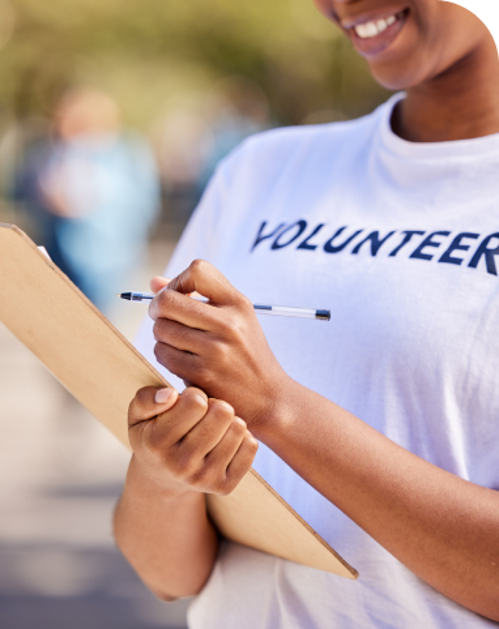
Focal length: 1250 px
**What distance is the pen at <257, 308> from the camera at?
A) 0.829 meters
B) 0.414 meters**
A

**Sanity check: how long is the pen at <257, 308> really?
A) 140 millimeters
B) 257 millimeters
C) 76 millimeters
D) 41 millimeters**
A

